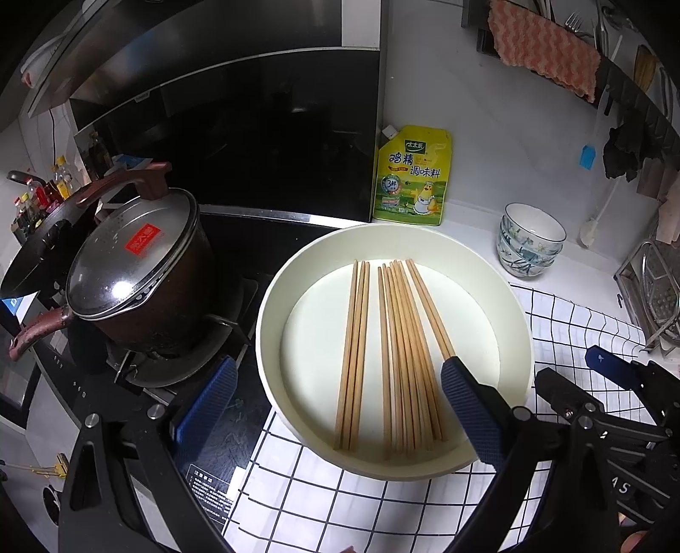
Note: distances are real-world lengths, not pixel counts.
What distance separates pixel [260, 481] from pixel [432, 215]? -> about 47 cm
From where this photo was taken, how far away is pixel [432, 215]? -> about 43 cm
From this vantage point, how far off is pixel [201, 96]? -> about 30 cm
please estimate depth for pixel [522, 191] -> about 37 cm
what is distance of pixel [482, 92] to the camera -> about 27 cm
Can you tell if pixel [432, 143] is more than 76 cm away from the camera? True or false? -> false
